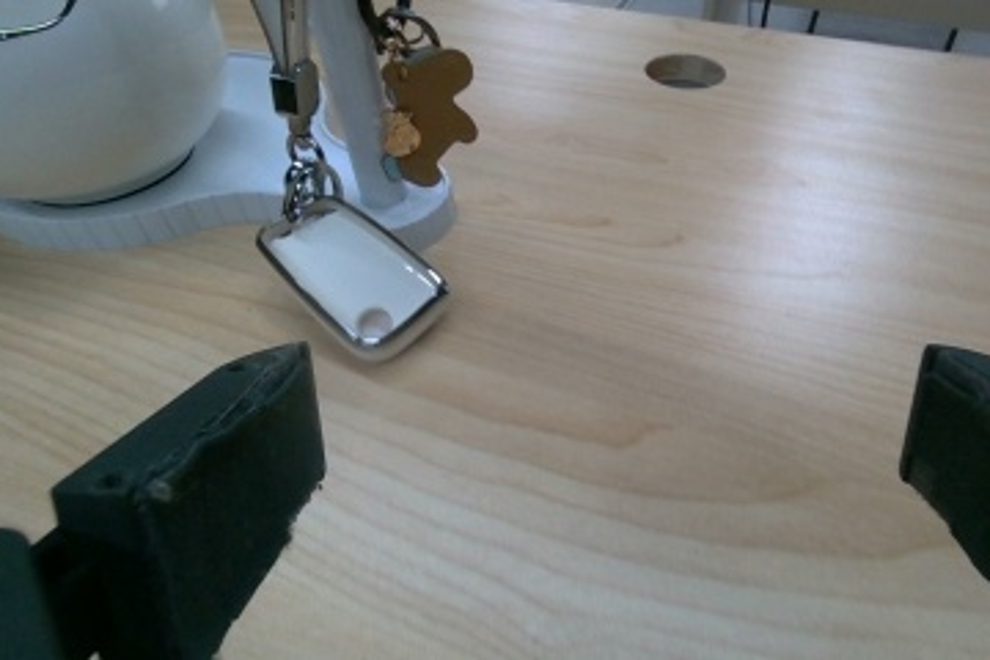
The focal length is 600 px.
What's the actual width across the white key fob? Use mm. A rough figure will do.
38
